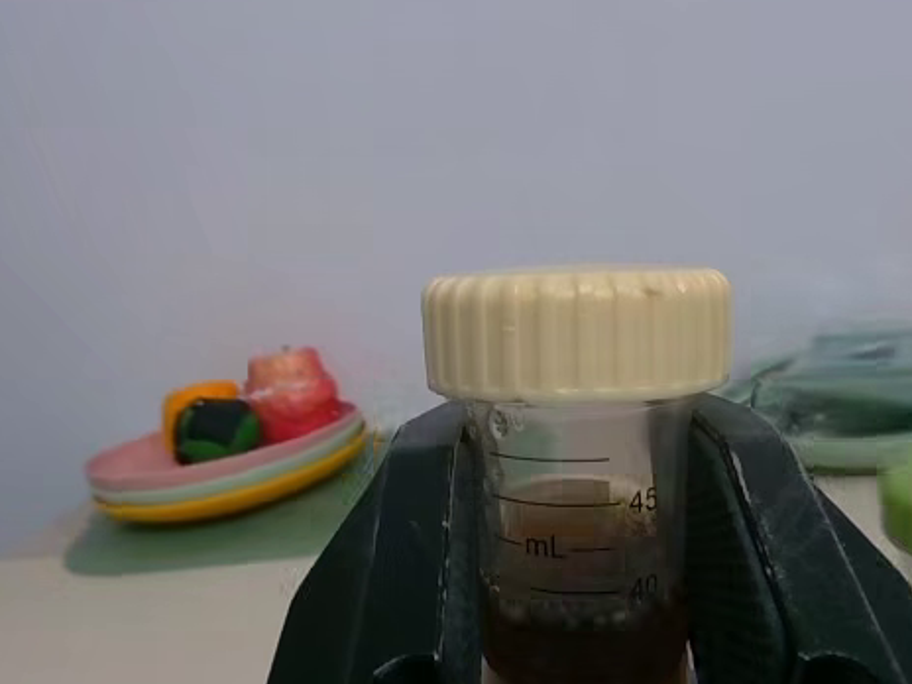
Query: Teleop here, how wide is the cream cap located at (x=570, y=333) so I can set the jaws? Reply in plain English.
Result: Somewhere near 1.3 cm.
